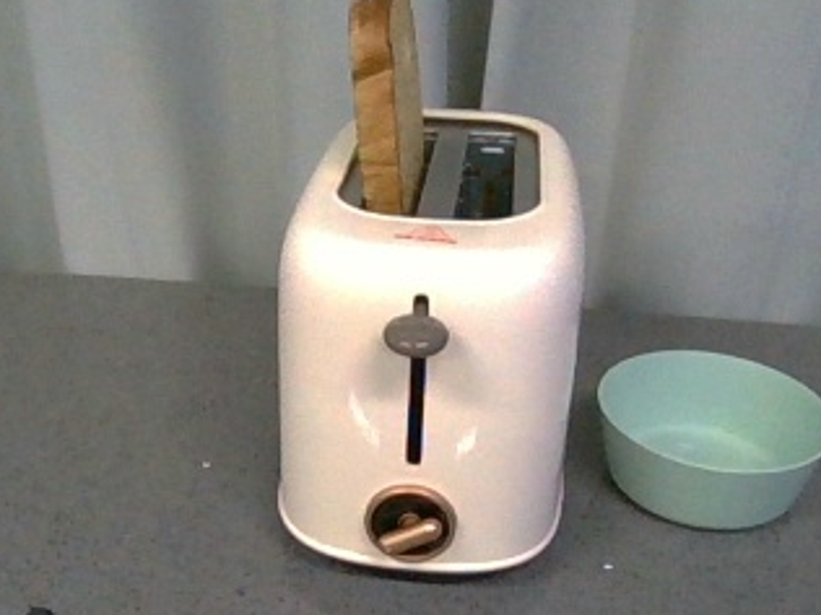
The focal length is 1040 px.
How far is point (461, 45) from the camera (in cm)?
65.3
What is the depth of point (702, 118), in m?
0.66
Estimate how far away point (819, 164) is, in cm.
67.0
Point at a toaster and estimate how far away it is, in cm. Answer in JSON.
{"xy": [427, 323], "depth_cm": 38.0}
